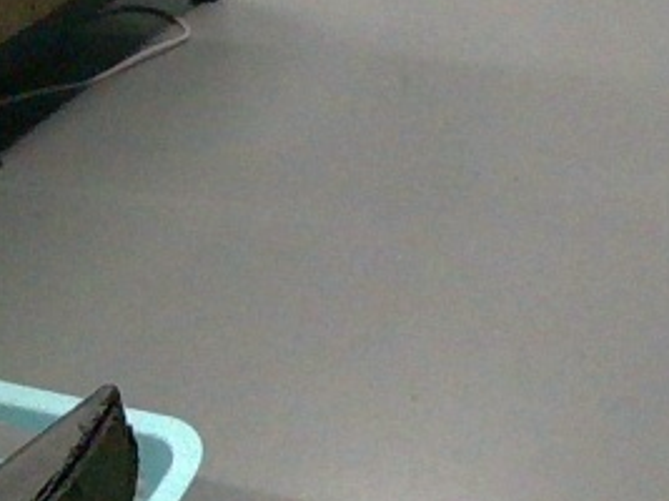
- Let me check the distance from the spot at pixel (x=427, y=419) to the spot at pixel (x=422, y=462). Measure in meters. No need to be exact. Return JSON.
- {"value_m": 0.05}
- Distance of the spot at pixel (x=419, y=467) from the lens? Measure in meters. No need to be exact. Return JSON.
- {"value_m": 0.84}
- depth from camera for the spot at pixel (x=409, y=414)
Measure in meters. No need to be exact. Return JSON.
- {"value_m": 0.89}
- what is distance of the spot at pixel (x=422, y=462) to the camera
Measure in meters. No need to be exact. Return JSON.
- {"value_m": 0.84}
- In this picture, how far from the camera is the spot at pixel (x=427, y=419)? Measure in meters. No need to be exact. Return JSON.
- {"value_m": 0.88}
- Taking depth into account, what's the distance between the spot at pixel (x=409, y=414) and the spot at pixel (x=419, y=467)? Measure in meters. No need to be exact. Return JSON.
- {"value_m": 0.07}
